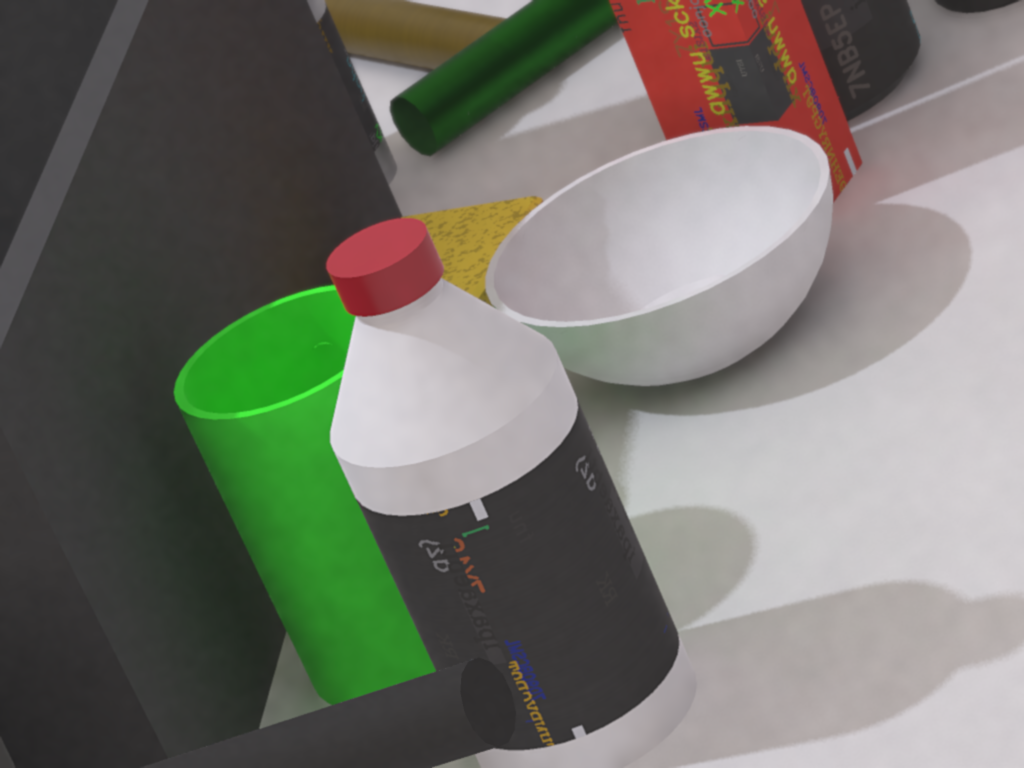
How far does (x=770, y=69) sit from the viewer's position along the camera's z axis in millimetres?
1452

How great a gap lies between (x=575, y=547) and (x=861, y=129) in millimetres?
366

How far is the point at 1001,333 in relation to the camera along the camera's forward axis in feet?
4.467

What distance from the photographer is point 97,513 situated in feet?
4.089

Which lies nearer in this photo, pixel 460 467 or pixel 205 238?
pixel 460 467

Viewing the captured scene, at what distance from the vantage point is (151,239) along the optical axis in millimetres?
1348

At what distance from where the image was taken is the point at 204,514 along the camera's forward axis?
1328 mm

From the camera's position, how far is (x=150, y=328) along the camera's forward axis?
132.6 cm

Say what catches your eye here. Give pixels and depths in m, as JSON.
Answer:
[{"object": "bowl", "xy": [670, 251], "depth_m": 1.466}]

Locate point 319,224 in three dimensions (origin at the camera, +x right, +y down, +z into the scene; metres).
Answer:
(-0.068, -0.056, 1.511)

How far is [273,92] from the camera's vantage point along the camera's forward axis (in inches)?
59.09

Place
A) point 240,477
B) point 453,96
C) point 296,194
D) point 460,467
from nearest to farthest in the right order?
point 460,467 → point 240,477 → point 296,194 → point 453,96

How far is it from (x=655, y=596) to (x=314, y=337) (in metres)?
0.154

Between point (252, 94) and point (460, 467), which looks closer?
point (460, 467)

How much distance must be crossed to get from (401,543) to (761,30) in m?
0.318

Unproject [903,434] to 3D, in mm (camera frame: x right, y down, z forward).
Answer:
(121, 16, 1330)

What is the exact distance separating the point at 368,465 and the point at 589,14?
509 mm

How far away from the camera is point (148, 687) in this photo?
1.248 meters
